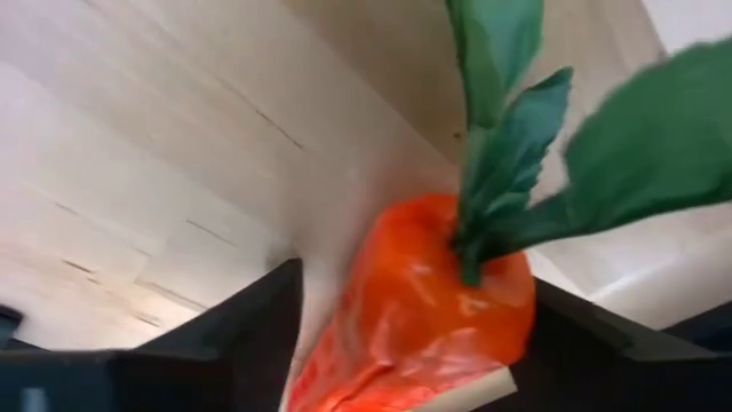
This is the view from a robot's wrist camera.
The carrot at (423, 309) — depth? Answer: Approximately 6.9 centimeters.
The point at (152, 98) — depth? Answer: Approximately 7.6 centimeters.
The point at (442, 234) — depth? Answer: Approximately 7.4 centimeters.
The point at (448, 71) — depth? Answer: Approximately 7.3 centimeters.
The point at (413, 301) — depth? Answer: Approximately 7.0 centimeters.
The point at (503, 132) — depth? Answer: Approximately 6.6 centimeters.
